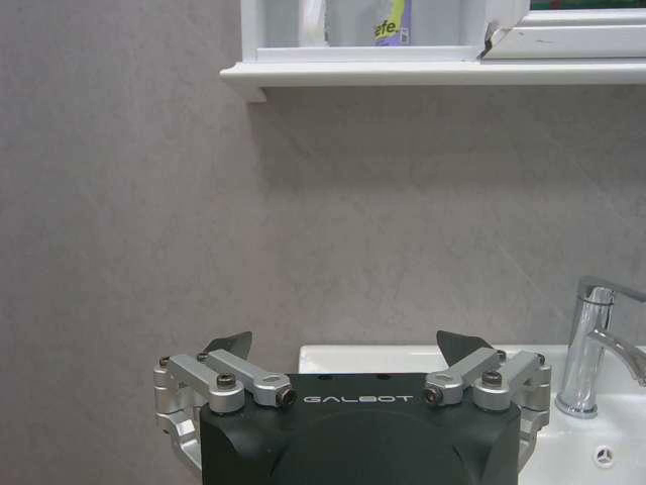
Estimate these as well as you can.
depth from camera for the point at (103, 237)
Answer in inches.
23.9 in, roughly.

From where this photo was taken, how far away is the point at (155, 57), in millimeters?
Roughly 561 mm from the viewpoint.

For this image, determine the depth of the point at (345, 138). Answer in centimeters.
Roughly 56.9 cm from the viewpoint.

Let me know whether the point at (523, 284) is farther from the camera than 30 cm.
Yes.

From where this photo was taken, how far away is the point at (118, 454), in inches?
I'd estimate 26.4 in.

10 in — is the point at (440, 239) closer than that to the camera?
No.

